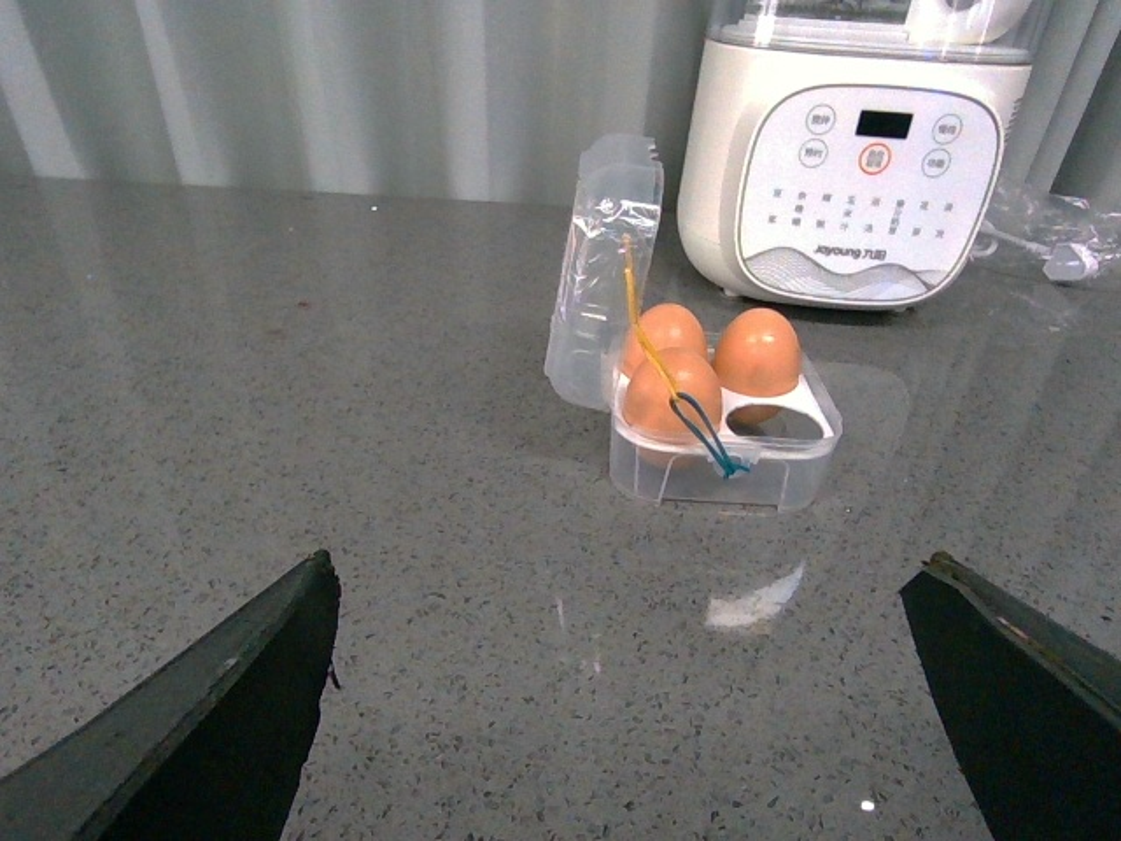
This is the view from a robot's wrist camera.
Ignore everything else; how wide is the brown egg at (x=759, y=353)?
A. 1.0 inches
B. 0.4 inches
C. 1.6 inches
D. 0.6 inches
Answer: C. 1.6 inches
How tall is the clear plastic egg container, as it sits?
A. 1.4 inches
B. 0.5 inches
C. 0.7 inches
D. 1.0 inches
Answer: A. 1.4 inches
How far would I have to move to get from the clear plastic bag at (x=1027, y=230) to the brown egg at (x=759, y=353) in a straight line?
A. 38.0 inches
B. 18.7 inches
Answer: B. 18.7 inches
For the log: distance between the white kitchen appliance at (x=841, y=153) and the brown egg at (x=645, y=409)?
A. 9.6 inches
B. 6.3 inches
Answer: A. 9.6 inches
